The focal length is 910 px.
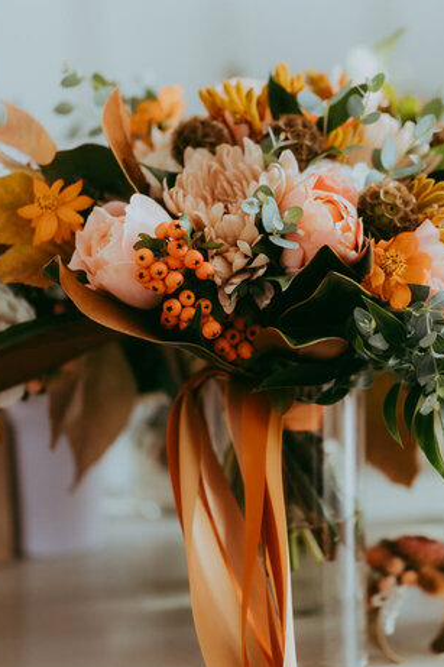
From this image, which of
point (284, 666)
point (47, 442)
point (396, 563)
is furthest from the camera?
point (47, 442)

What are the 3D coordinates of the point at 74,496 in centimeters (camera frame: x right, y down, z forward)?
(-18, 20, 114)

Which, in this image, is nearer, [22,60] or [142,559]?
[142,559]

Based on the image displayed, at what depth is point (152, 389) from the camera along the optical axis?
3.13 feet

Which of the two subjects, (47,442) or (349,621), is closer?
(349,621)

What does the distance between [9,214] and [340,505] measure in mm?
349

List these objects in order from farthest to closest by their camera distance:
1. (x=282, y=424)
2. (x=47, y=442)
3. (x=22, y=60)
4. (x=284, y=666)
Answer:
(x=22, y=60), (x=47, y=442), (x=282, y=424), (x=284, y=666)

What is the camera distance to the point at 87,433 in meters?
0.89

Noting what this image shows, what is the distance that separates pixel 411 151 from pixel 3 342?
1.13 ft

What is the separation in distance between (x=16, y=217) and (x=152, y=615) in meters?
0.45

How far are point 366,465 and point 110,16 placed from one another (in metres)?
1.22

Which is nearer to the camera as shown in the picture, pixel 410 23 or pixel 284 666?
pixel 284 666

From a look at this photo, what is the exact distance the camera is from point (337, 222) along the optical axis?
0.60 m

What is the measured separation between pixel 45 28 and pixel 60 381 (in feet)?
3.38

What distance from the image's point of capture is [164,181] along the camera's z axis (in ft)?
2.14

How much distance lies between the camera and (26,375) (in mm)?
761

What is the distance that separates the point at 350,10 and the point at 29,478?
4.07 feet

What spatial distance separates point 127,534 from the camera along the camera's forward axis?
3.98 ft

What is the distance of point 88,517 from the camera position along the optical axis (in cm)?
116

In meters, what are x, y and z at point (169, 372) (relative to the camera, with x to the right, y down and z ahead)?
(-0.05, 0.04, 0.95)

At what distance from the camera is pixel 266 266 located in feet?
2.04

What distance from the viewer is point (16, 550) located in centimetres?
113

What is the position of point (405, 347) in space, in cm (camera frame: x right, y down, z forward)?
(12, 1, 59)
